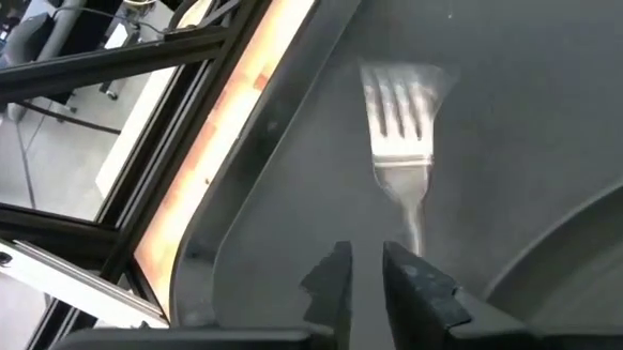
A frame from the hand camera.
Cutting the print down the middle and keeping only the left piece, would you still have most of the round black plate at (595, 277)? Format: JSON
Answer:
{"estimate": "no"}
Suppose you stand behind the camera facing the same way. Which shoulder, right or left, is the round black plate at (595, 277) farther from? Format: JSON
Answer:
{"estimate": "left"}
